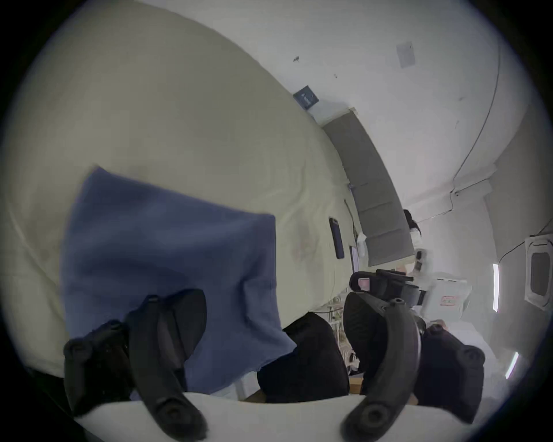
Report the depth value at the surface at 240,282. 0.188 m
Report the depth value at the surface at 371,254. 0.828 m
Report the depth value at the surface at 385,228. 0.802 m
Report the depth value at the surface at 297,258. 0.323 m
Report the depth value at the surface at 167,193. 0.146 m
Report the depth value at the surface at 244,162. 0.276 m
